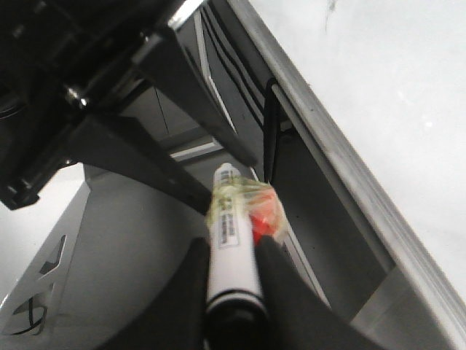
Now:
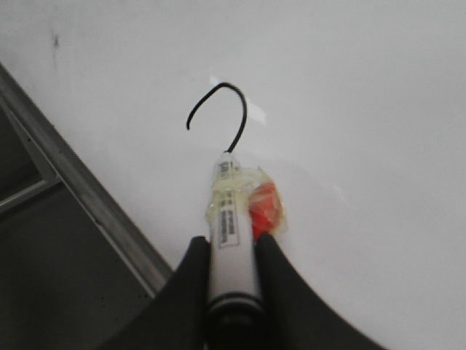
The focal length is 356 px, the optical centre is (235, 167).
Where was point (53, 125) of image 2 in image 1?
[309, 84]
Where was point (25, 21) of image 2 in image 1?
out of view
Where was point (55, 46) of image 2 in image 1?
[331, 9]
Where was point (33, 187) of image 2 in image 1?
[204, 146]
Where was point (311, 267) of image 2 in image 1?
out of view
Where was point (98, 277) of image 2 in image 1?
hidden
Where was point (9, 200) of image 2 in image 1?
[184, 153]
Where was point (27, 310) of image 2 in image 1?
[178, 248]
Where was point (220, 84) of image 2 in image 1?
out of view
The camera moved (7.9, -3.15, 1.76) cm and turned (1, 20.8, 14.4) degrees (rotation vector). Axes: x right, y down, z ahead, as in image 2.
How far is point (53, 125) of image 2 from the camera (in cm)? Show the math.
Same point in image 1: (309, 84)
Lens distortion: small
With the camera's turn undone = (309, 84) rotated by (-1, -20.8, -14.4) degrees = (157, 91)
Shift in x = 157 - 53 = 104 px
Pixels from centre = 157 - 235 = -78 px
Depth = (focal length * move right - pixels from centre * move ahead) / shift = (356 * 7.9 - (-78) * 1.76) / 104 = (2812.4 - (-137.28)) / 104 = 2949.68 / 104 = 28.4 cm
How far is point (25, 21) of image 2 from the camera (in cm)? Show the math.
Same point in image 1: out of view, so can't triangulate
Estimated depth: about 31.3 cm
